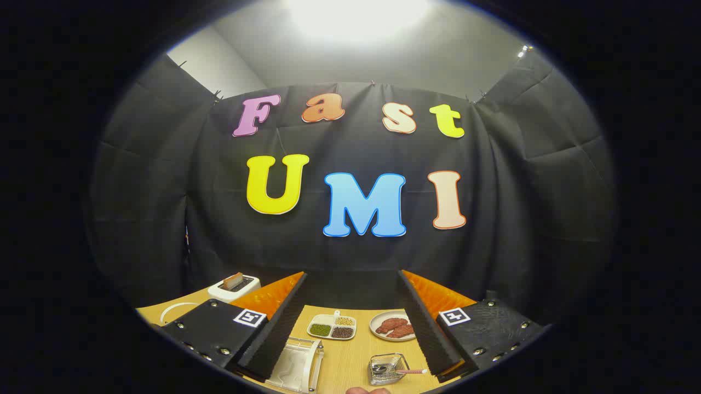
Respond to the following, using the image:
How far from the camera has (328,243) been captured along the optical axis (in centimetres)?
71.7

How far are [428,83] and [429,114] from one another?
767 mm

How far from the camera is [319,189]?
739mm

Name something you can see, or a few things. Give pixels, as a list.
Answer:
- clear plastic dish rack (298, 364)
- small wire basket (388, 367)
- spoon (410, 372)
- pale wooden desk (351, 361)

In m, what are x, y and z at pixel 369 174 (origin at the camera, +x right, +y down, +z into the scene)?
(0.058, -0.143, 0.749)

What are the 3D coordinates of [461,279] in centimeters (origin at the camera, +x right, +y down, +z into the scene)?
(51.6, 41.8, 68.7)

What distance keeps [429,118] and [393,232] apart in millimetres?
701

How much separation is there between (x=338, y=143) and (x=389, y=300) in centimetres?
84.5

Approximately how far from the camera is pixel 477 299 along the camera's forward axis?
0.645m

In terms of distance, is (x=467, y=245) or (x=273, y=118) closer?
(x=467, y=245)

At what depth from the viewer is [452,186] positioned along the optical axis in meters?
0.738

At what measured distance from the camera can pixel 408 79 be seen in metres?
1.146

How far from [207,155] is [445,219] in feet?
4.274

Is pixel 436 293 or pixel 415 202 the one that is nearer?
pixel 436 293

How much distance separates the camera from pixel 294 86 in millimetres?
792

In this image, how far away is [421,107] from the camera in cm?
80.0

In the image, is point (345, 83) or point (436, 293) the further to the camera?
point (345, 83)

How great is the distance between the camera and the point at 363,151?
2.493ft
